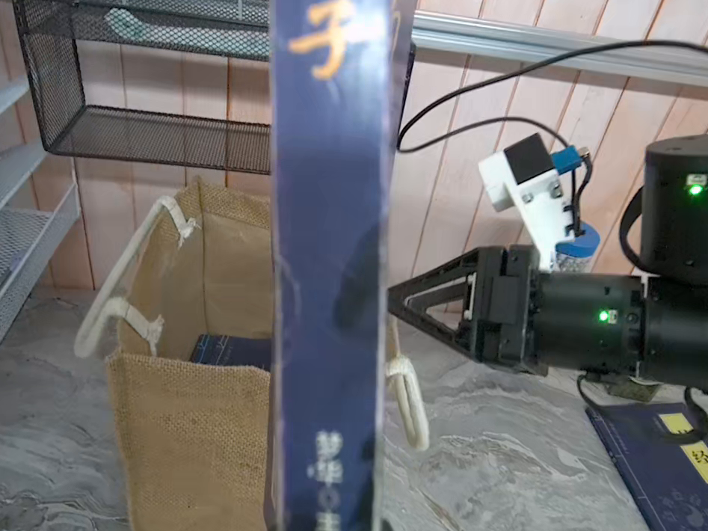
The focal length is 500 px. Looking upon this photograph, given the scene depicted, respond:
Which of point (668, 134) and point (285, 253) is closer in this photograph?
point (285, 253)

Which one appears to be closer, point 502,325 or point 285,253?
point 285,253

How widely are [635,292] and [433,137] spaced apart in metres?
0.414

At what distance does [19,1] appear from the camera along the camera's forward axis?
377mm

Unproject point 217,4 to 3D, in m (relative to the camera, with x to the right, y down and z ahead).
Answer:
(-0.139, -0.247, 0.497)

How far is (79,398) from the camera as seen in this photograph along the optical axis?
1.804 ft

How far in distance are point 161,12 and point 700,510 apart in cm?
69.2

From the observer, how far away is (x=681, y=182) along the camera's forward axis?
23.2cm

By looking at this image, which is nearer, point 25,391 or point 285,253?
point 285,253

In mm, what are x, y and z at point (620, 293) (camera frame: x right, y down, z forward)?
(139, 14, 272)

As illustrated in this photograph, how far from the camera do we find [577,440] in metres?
0.613

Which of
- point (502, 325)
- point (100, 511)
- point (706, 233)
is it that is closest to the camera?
point (706, 233)

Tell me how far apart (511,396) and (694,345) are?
0.417 m

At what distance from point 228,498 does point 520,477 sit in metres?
0.337

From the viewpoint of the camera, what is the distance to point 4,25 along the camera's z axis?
514mm

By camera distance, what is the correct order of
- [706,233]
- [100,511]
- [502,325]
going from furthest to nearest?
[100,511], [502,325], [706,233]

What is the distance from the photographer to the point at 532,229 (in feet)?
1.094

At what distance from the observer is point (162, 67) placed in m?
0.557

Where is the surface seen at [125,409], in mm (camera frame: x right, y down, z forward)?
(-153, 90, 329)

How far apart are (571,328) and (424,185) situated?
0.432 metres

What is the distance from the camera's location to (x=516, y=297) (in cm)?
27.4

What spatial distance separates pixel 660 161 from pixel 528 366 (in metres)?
0.116

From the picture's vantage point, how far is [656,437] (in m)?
0.616
